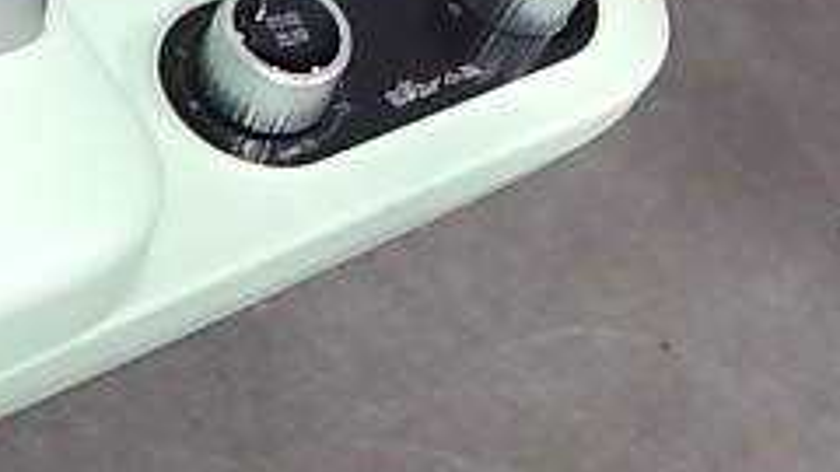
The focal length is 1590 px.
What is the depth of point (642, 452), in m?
0.43
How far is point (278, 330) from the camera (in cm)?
41.7
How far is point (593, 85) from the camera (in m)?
0.41
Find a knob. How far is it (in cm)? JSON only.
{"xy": [278, 40], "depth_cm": 36.7}
